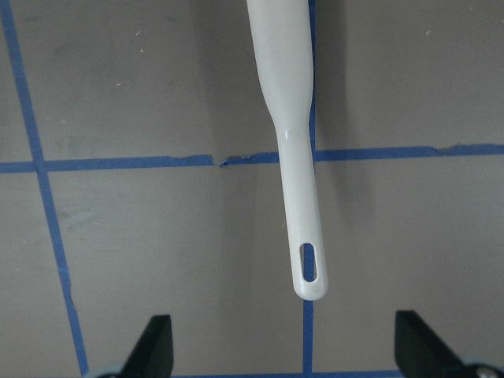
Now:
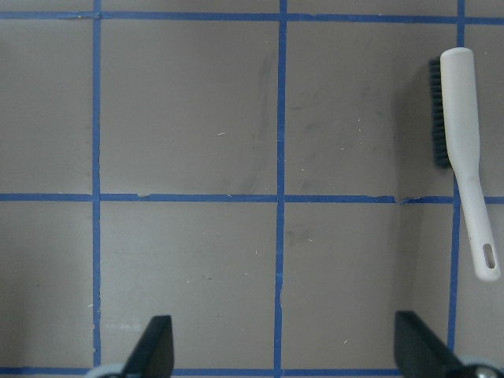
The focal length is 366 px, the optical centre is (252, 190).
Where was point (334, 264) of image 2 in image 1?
[136, 254]
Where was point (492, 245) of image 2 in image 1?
[315, 244]
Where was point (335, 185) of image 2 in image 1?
[117, 142]
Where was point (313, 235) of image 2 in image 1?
[99, 215]
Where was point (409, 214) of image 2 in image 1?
[235, 181]
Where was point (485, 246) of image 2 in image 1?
[304, 246]
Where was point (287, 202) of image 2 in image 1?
[51, 172]
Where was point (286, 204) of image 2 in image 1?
[49, 174]
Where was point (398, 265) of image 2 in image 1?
[226, 252]
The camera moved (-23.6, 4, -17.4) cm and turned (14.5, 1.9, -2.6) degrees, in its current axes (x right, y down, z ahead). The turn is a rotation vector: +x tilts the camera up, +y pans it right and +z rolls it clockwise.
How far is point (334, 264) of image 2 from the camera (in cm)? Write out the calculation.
In image 1: (136, 254)
Lens distortion: small
Without the rotation = (136, 254) rotated by (-14.5, -1.9, 2.6) degrees = (107, 351)
Shift in x = 107 - 334 = -227 px
Pixels from centre = 107 - 252 = -145 px
Depth = (focal length * move right - pixels from centre * move ahead) / shift = (366 * (-23.6) - (-145) * (-17.4)) / (-227) = (-8637.6 - 2523) / (-227) = -11160.6 / (-227) = 49.2 cm
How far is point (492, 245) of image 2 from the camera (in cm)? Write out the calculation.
In image 1: (315, 244)
Lens distortion: small
Without the rotation = (315, 244) rotated by (-14.5, -1.9, 2.6) degrees = (302, 347)
Shift in x = 302 - 492 = -190 px
Pixels from centre = 302 - 252 = 50 px
Depth = (focal length * move right - pixels from centre * move ahead) / shift = (366 * (-23.6) - 50 * (-17.4)) / (-190) = (-8637.6 - (-870)) / (-190) = -7767.6 / (-190) = 40.9 cm
